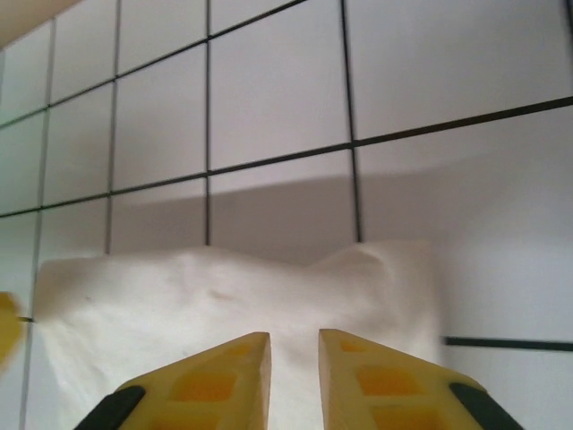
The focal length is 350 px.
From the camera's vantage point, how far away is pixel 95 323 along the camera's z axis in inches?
7.98

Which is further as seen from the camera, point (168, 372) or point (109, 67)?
point (109, 67)

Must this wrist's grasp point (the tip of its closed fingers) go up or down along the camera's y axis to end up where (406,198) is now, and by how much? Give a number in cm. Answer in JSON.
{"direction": "up", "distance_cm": 4.4}

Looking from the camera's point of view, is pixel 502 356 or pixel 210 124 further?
pixel 210 124

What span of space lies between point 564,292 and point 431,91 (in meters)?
0.11

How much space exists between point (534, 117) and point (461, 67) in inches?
1.60

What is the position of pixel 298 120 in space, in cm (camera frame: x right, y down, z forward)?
(0.7, -5.8, 20.8)

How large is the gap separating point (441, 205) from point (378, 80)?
75mm

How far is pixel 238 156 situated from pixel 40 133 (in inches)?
9.55

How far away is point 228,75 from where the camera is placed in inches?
9.34

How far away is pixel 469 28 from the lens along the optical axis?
0.17 metres

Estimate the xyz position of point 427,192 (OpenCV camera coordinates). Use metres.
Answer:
(0.068, -0.013, 0.170)

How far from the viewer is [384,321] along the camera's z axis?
149 millimetres

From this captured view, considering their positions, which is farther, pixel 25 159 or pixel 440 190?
pixel 25 159

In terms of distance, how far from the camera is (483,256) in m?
0.16

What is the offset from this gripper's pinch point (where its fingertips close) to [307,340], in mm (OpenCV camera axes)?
(7, 20, 64)

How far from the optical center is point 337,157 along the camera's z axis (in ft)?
0.64

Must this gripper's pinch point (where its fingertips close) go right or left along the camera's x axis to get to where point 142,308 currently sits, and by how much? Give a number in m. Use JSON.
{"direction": "left", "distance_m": 0.077}

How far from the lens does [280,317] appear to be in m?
0.16

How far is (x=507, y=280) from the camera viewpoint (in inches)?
5.91

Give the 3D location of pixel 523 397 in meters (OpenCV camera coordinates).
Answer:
(0.096, 0.073, 0.142)

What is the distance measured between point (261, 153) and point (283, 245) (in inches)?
2.32

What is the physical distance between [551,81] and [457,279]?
3.73 inches

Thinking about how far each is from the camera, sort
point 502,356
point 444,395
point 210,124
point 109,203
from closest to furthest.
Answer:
point 444,395
point 502,356
point 210,124
point 109,203

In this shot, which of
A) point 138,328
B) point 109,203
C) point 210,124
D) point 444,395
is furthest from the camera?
point 109,203

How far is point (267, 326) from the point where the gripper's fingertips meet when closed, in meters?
0.07

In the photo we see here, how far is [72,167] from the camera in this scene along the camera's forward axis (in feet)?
1.01
